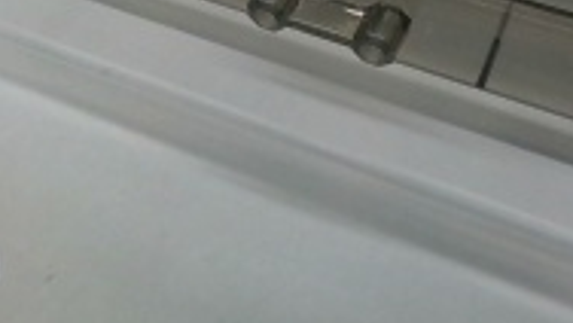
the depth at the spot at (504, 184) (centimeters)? Approximately 17 centimeters.
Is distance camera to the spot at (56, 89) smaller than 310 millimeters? Yep.
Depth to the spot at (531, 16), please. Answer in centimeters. Approximately 13 centimeters.
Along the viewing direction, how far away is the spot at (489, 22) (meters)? Approximately 0.13 meters.
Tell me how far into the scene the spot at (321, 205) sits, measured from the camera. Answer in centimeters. Approximately 17 centimeters.
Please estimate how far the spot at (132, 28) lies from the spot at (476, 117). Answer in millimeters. Approximately 106 millimeters.
